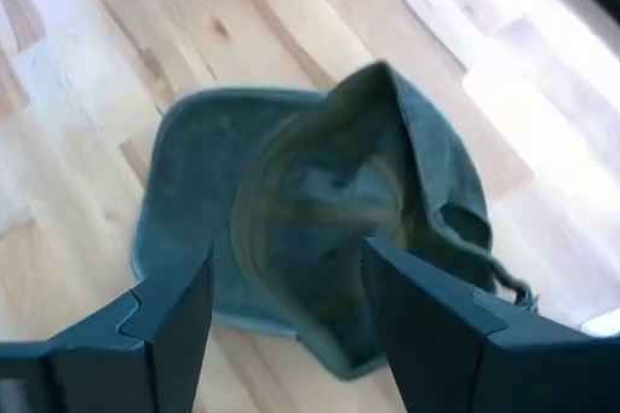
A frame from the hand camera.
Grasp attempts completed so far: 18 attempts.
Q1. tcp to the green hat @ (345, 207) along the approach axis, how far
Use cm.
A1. 13.7 cm

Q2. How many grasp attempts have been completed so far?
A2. A total of 18 grasp attempts have been completed so far.

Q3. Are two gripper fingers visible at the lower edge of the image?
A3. Yes, two gripper fingers are visible at the lower edge of the image.

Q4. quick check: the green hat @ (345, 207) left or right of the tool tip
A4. Right

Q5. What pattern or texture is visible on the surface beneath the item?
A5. Light wood grain with planks

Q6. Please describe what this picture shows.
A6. The picture shows a dark green cap lying with its inside facing up on a light wooden surface, with two dark gripper fingers in the foreground.

